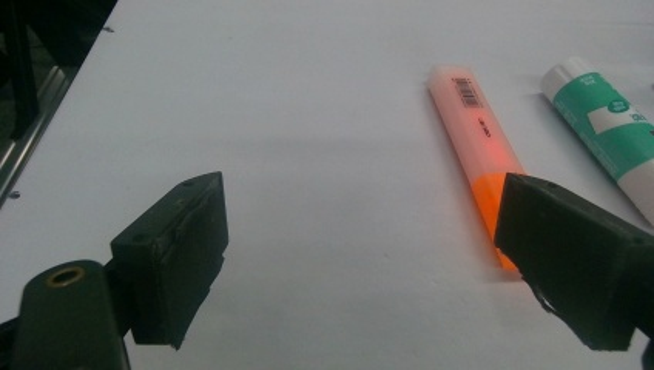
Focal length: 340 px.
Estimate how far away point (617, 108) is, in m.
0.163
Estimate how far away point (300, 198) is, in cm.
15.0
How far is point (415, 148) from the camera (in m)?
0.172
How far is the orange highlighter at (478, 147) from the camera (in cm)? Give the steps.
Physical size ~ 2.4 cm
Opposite edges: (458, 156), (505, 136)
Size in the image = sqrt((505 - 458)**2 + (156 - 136)**2) = 51 px
Depth = focal length * physical size / size in the image = 340 * 2.4 / 51 = 16.0 cm
